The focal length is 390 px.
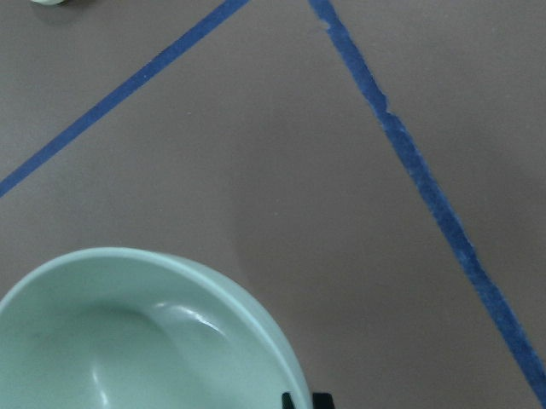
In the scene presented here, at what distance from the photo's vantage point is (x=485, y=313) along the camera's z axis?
19.1 cm

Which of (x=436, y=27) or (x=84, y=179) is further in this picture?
(x=84, y=179)

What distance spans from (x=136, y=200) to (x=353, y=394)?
17.5 centimetres

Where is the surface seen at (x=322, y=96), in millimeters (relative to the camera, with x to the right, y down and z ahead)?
(27, -58, 216)

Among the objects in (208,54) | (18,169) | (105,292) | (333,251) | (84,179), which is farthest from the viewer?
(18,169)

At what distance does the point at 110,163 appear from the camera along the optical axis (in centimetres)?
26.4

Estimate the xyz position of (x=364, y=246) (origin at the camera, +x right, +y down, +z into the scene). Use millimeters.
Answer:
(48, 23, 210)

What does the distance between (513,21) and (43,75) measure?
0.295 meters

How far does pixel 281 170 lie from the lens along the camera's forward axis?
0.225 m

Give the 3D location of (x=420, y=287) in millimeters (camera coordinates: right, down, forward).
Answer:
(74, 43, 201)

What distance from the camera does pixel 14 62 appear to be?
291 mm

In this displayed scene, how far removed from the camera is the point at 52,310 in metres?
0.183

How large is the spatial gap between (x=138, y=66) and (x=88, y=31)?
0.049 m

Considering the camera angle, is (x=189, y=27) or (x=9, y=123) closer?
(x=189, y=27)

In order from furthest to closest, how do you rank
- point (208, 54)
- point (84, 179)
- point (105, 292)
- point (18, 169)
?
1. point (18, 169)
2. point (84, 179)
3. point (208, 54)
4. point (105, 292)

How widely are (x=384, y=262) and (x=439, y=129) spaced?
0.073 meters

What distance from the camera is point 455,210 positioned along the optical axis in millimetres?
195

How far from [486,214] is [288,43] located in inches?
5.43

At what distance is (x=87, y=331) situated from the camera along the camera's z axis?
0.193 metres

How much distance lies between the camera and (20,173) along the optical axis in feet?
0.958

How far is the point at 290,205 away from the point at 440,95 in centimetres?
9.6

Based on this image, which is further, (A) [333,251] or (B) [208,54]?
(B) [208,54]

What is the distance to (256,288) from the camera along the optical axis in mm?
230
